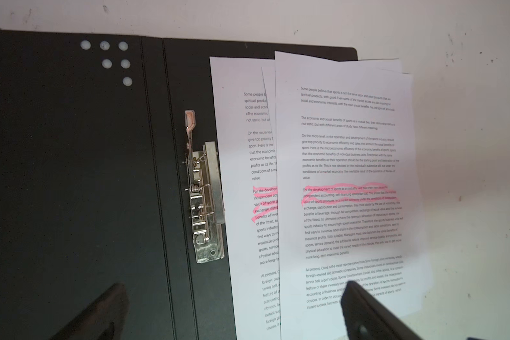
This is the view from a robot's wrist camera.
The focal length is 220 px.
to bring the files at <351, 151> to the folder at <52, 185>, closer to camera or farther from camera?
closer
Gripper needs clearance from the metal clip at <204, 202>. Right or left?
right
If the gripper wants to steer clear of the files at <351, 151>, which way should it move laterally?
left
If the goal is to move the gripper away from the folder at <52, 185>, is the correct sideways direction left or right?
right
